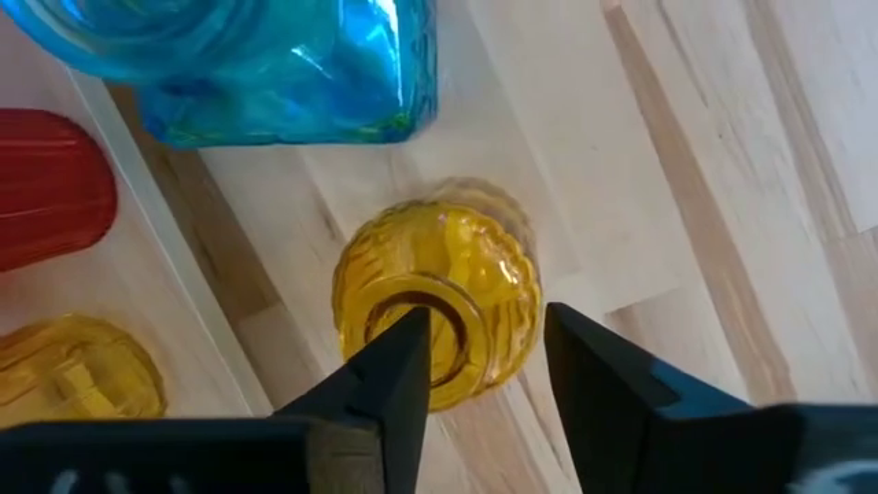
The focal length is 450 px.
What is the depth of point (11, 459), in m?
0.036
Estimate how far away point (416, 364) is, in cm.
7.9
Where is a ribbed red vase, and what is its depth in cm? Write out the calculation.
Position in the image: (56, 173)
Edges: (58, 115), (58, 254)
Apparent span = 254 - 115 = 139 px
Actual span: about 4.8 cm
Depth = focal length * actual span / apparent span = 450 * 4.8 / 139 = 15.5 cm
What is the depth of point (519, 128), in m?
0.180
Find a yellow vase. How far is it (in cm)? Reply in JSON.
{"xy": [441, 254], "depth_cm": 11.3}
